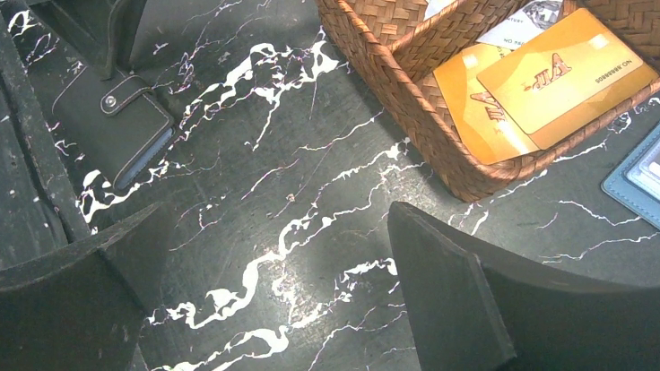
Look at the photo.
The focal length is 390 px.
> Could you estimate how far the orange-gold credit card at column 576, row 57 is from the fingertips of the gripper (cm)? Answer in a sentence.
From the fingertips, the distance to the orange-gold credit card at column 576, row 57 comes to 24.1 cm.
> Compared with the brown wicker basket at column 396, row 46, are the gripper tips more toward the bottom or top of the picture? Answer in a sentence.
The gripper tips are nearer the bottom of the picture than the brown wicker basket at column 396, row 46.
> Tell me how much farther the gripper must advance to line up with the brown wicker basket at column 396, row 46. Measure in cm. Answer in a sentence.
Only counting the approach direction, the brown wicker basket is forward of the fingertip plane by 10.2 cm.
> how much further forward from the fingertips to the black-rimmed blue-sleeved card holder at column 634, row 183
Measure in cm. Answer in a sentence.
Looking down the gripper's axis, the fingertips are behind the black-rimmed blue-sleeved card holder by 5.5 cm.
